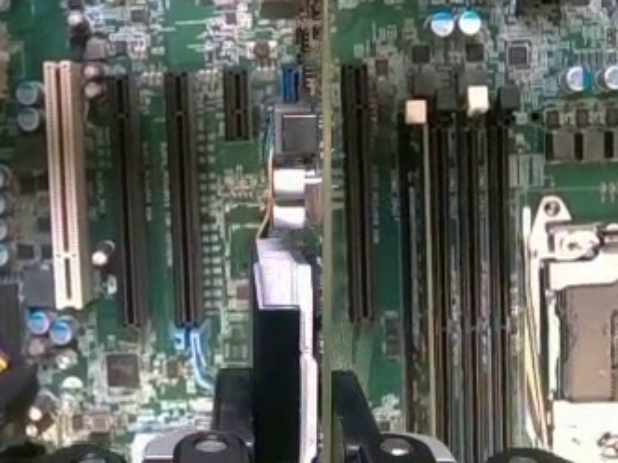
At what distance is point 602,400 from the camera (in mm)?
274

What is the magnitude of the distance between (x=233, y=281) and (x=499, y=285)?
9.3cm

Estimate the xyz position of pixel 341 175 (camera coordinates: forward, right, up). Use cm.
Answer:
(25.0, 1.1, 1.9)

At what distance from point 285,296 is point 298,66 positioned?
0.13 meters

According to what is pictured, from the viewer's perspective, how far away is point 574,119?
10.29 inches

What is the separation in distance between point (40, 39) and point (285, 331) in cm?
16.6

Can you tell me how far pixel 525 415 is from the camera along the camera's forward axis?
0.899ft

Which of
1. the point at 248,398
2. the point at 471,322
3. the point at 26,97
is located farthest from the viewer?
the point at 471,322

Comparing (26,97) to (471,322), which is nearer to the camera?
(26,97)

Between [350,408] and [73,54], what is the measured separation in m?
0.17

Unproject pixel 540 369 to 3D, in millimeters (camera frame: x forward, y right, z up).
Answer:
(272, 81, -48)

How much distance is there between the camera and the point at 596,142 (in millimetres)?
257

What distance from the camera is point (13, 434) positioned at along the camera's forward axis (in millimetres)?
257

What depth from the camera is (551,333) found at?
10.63 inches

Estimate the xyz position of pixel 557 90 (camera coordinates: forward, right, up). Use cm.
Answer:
(26.0, 8.5, 4.9)

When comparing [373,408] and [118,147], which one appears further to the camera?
[373,408]

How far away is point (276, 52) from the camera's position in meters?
0.25

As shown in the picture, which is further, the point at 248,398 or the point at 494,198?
the point at 494,198

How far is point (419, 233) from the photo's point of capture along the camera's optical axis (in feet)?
0.86

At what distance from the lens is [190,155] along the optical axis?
251mm

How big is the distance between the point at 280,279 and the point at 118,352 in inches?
5.53

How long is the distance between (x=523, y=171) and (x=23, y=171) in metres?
0.18

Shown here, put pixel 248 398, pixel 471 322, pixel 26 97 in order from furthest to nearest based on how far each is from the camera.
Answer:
pixel 471 322 > pixel 26 97 > pixel 248 398
